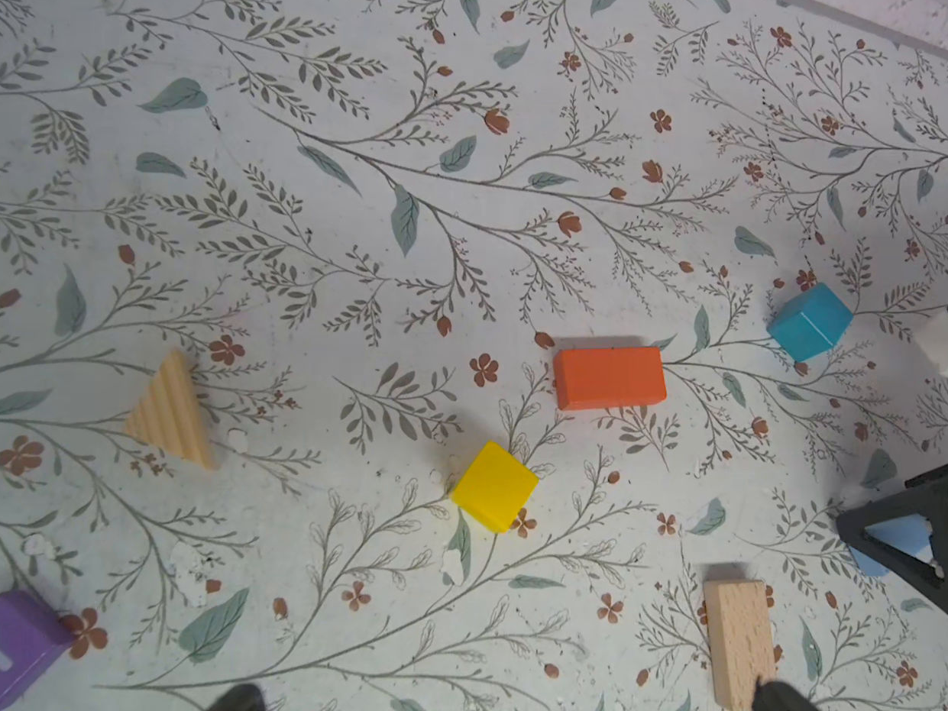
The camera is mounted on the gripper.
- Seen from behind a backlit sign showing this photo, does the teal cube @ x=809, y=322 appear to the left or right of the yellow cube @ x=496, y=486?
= left
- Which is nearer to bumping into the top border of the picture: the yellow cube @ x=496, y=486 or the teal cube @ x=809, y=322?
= the teal cube
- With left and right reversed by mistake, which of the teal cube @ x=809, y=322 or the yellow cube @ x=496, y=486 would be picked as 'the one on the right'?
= the yellow cube
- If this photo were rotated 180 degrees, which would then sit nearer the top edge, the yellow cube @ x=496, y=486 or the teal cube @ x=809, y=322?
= the yellow cube
